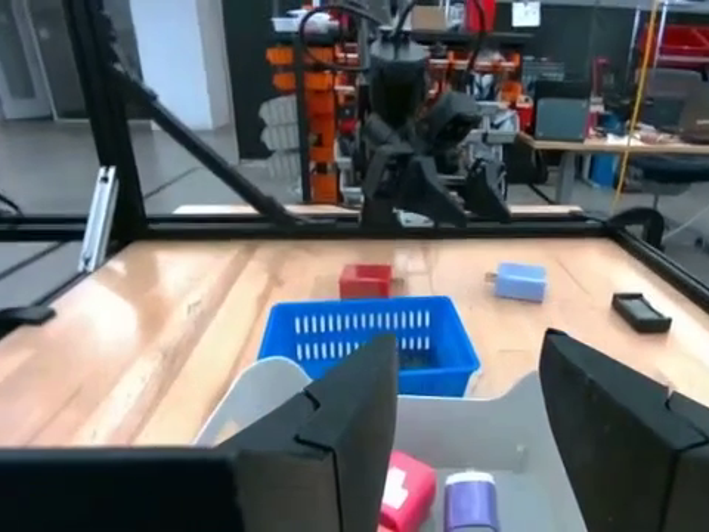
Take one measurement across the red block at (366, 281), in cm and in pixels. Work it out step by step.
Actual size ≈ 5.6 cm
Edge pixels: (340, 281), (392, 281)
Size in the image = 392 - 340 = 52 px
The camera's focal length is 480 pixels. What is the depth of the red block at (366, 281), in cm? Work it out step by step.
Depth = focal length · actual size / size in the image = 480 · 5.6 / 52 = 51.7 cm
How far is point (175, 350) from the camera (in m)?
0.426
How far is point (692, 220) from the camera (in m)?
3.076
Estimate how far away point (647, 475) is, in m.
0.063
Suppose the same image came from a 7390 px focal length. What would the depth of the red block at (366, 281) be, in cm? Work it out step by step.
Depth = focal length · actual size / size in the image = 7390 · 5.6 / 52 = 795.8 cm
